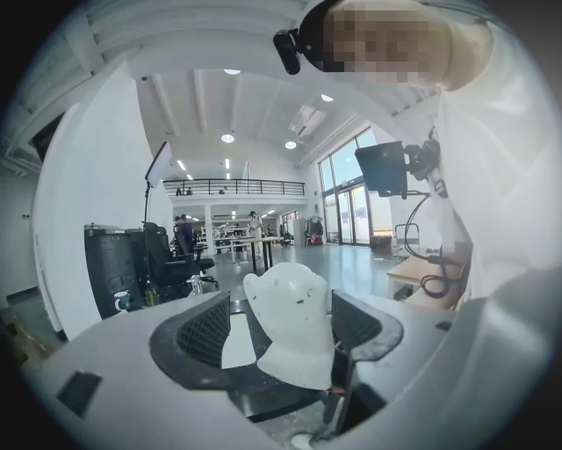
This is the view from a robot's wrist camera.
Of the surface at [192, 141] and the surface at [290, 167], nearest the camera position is the surface at [192, 141].
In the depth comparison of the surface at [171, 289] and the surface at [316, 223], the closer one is the surface at [171, 289].
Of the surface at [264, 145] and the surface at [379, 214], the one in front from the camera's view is the surface at [379, 214].
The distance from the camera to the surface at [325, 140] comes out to 16 ft.
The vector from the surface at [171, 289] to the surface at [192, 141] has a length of 20 ft.
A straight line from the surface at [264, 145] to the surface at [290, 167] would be 6 ft long.
